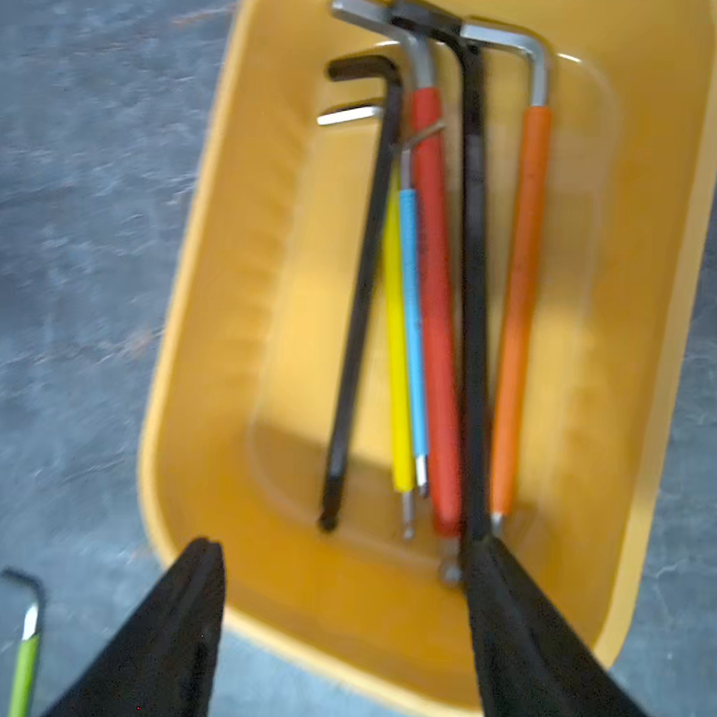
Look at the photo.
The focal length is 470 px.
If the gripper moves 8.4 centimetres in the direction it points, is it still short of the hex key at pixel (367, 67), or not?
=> Yes.
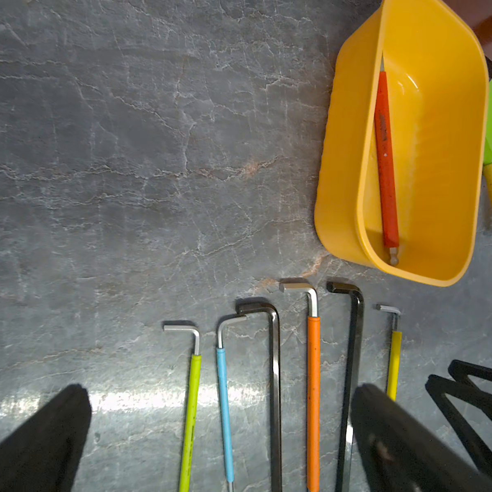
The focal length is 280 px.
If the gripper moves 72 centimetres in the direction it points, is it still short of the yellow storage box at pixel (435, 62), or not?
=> No.
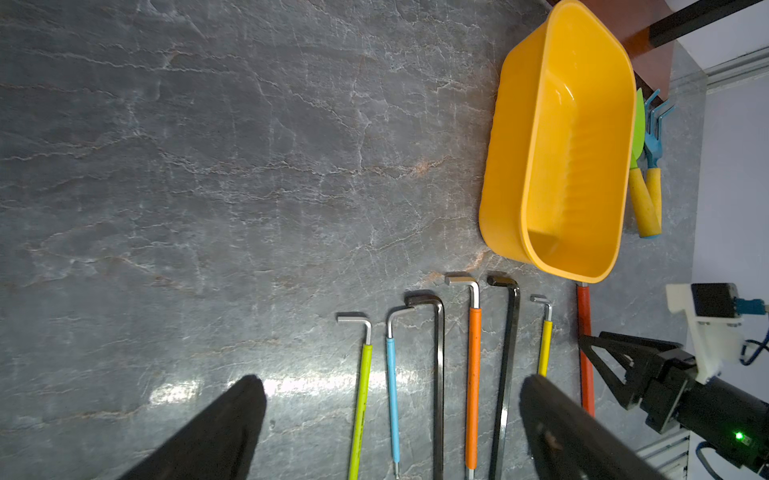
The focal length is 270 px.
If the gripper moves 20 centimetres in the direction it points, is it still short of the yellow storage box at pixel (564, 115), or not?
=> Yes.
